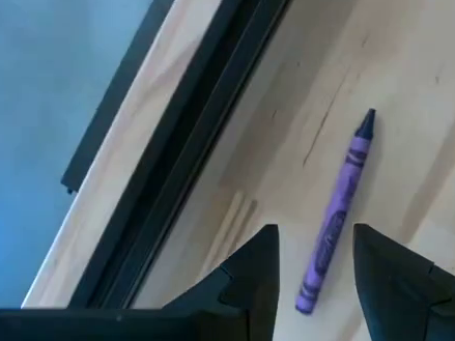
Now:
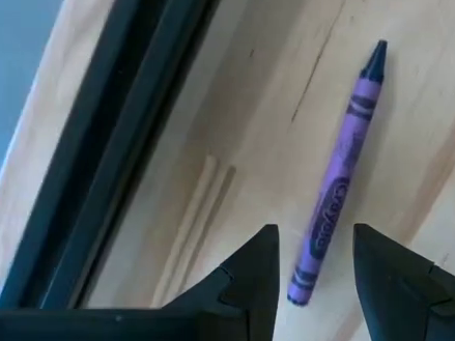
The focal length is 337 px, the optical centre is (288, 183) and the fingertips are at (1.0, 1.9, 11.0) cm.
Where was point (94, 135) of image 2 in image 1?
[155, 176]
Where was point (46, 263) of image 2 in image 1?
[105, 275]
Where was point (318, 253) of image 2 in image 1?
[321, 270]
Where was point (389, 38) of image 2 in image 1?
[377, 107]
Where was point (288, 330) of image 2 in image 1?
[294, 336]
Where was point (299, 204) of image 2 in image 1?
[306, 230]
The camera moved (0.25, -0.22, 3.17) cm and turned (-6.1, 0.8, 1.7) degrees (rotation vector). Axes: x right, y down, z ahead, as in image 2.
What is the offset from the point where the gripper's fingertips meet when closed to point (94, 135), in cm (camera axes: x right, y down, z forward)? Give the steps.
In image 1: (155, 176)
Lens distortion: small
Without the rotation = (155, 176) rotated by (6.1, -0.8, -1.7) degrees = (148, 144)
Parallax in x = 148 - 94 = 54 px
Pixels from centre = 148 - 288 = -140 px
Depth = (focal length · move right - pixels from centre · move ahead) / parallax = (337 · 0.25 - (-140) · 3.17) / 54 = (84.25 - (-443.8)) / 54 = 528.05 / 54 = 9.8 cm
Right of the camera = (x - centre x) · depth / focal length = (94 - 288) · 9.8 / 337 = -5.6 cm
Down from the camera = (y - centre y) · depth / focal length = (135 - 183) · 9.8 / 337 = -1.4 cm
From the fingertips = (right, down, depth) - fingertips = (-5.6, -1.4, 9.8) - (1.0, 1.9, 11.0) = (-6.6, -3.3, -1.2) cm
Would closing now pinch that exact spot? no
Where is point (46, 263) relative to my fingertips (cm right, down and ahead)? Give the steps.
In image 1: (105, 275)
Lens distortion: small
Without the rotation = (105, 275) rotated by (6.1, -0.8, -1.7) degrees = (106, 243)
Parallax in x = 106 - 46 = 60 px
Pixels from centre = 106 - 288 = -182 px
Depth = (focal length · move right - pixels from centre · move ahead) / parallax = (337 · 0.25 - (-182) · 3.17) / 60 = (84.25 - (-576.94)) / 60 = 661.19 / 60 = 11.0 cm
Right of the camera = (x - centre x) · depth / focal length = (46 - 288) · 11.0 / 337 = -7.9 cm
Down from the camera = (y - centre y) · depth / focal length = (263 - 183) · 11.0 / 337 = 2.6 cm
From the fingertips = (right, down, depth) - fingertips = (-7.9, 2.6, 11.0) - (1.0, 1.9, 11.0) = (-8.9, 0.7, 0.0) cm
Would closing now pinch that exact spot? no
